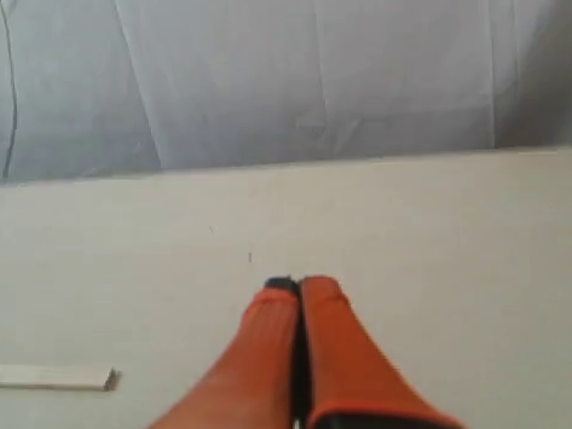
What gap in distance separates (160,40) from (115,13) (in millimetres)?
60

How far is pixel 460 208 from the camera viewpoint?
60.4 cm

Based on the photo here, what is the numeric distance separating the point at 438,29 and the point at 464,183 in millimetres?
199

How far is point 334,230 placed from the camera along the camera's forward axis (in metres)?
0.60

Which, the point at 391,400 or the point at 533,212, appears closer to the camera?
the point at 391,400

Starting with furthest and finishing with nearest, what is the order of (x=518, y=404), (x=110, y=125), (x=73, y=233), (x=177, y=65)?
(x=110, y=125), (x=177, y=65), (x=73, y=233), (x=518, y=404)

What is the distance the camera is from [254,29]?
2.347ft

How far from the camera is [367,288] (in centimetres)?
52.0

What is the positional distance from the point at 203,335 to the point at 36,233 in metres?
0.26

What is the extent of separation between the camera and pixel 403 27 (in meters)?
0.70

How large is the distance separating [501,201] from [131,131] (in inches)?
19.29

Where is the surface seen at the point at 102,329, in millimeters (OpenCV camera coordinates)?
(-153, 95, 515)

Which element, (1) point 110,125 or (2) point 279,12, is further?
(1) point 110,125

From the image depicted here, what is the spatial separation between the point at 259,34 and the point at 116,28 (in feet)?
0.57

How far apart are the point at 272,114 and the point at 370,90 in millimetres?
133

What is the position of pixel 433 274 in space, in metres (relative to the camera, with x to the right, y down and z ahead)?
(0.129, 0.053, 0.525)

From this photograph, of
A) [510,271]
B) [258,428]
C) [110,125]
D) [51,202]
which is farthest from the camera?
[110,125]

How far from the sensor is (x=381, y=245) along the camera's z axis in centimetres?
56.6

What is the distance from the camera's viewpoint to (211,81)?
0.76 m

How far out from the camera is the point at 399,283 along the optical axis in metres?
0.52

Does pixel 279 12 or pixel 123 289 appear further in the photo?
pixel 279 12

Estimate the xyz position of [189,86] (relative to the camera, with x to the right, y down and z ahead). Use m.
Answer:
(-0.126, -0.166, 0.767)

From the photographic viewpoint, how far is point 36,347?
1.658 feet
